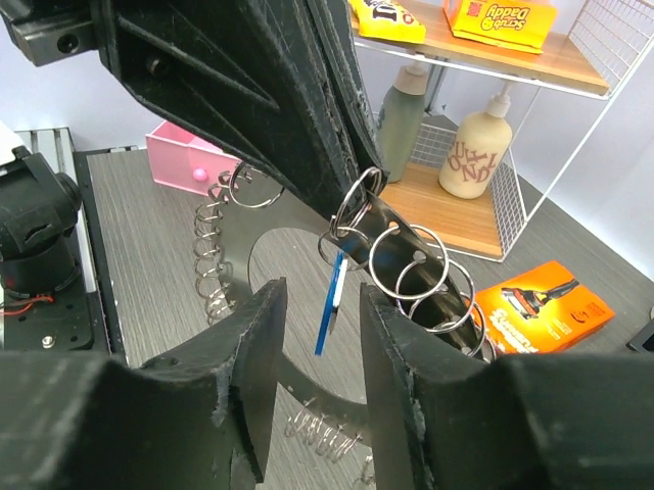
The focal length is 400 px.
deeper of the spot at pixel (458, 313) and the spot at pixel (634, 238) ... The spot at pixel (634, 238).
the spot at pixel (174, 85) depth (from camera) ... 12.0 cm.
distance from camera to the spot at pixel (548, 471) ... 3.0 cm.
